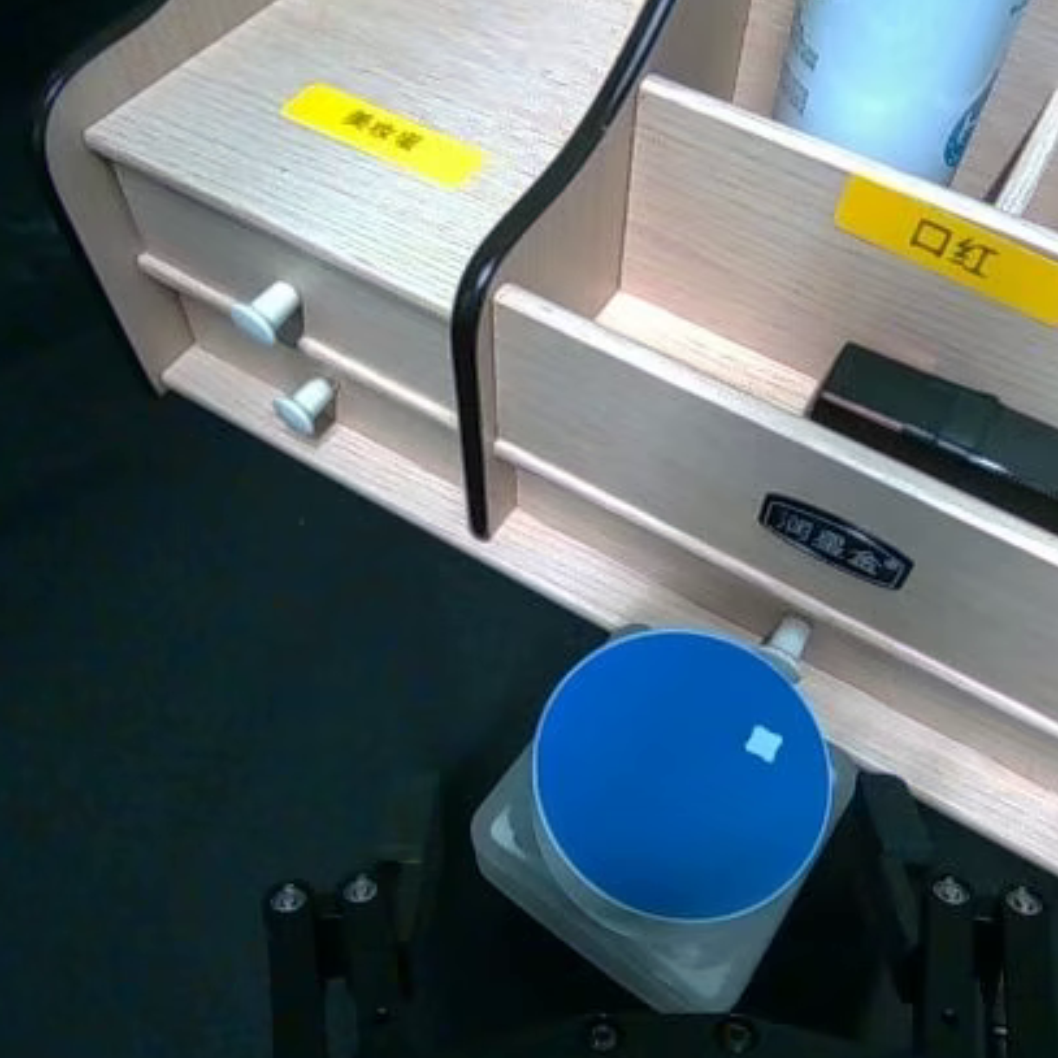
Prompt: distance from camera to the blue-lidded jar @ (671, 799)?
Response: About 17.9 cm.

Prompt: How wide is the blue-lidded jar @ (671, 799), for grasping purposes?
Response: 5.3 cm, roughly.

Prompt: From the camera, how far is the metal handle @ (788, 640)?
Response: Roughly 23.0 cm from the viewpoint.

